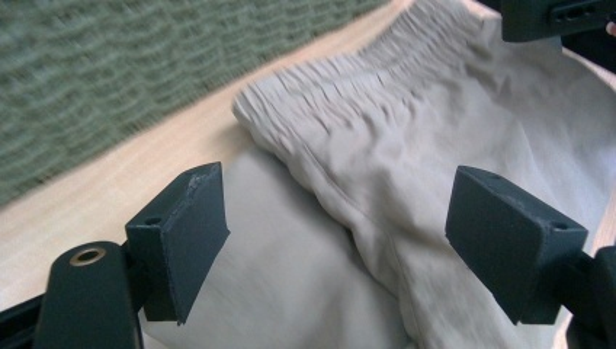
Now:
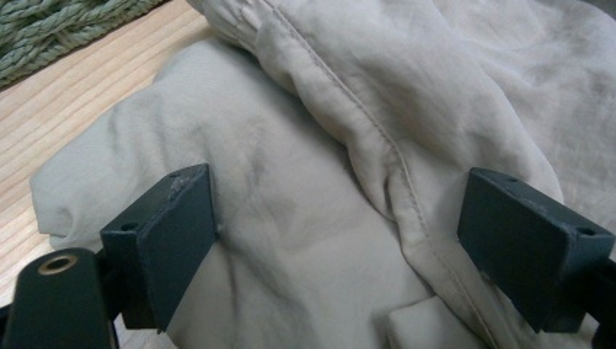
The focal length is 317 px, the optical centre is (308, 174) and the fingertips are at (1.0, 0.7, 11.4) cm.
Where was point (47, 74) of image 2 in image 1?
[124, 152]
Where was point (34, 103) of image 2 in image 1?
[116, 175]
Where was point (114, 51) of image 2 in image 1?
[172, 134]
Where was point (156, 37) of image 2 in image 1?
[203, 124]
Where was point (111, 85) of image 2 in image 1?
[172, 163]
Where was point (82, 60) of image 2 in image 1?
[150, 140]
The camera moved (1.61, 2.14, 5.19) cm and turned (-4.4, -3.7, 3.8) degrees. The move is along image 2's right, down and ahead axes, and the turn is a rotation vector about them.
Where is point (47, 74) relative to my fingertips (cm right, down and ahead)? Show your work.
In image 1: (124, 152)
Lens distortion: small
Corrected for the turn = (124, 152) rotated by (4.4, 3.7, -3.8) degrees = (147, 140)
Shift in x = 147 - 47 = 100 px
Pixels from centre = 147 - 308 = -161 px
Depth = (focal length * move right - pixels from centre * move ahead) / shift = (317 * 1.61 - (-161) * 5.19) / 100 = (510.37 - (-835.59)) / 100 = 1345.96 / 100 = 13.5 cm
Right of the camera ~ -11.3 cm
Down from the camera ~ -4.3 cm
Offset = (right, down, depth) - fingertips = (-11.3, -4.3, 13.5) - (1.0, 0.7, 11.4) = (-12.3, -5.0, 2.1) cm
Between the fingers? no
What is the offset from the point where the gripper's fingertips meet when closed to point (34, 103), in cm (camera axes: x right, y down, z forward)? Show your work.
In image 1: (116, 175)
Lens distortion: small
Corrected for the turn = (116, 175) rotated by (4.4, 3.7, -3.8) degrees = (142, 163)
Shift in x = 142 - 34 = 108 px
Pixels from centre = 142 - 308 = -166 px
Depth = (focal length * move right - pixels from centre * move ahead) / shift = (317 * 1.61 - (-166) * 5.19) / 108 = (510.37 - (-861.54)) / 108 = 1371.91 / 108 = 12.7 cm
Right of the camera = (x - centre x) * depth / focal length = (34 - 308) * 12.7 / 317 = -11.0 cm
Down from the camera = (y - centre y) * depth / focal length = (103 - 174) * 12.7 / 317 = -2.8 cm
Offset = (right, down, depth) - fingertips = (-11.0, -2.8, 12.7) - (1.0, 0.7, 11.4) = (-12.0, -3.5, 1.3) cm
Between the fingers? no
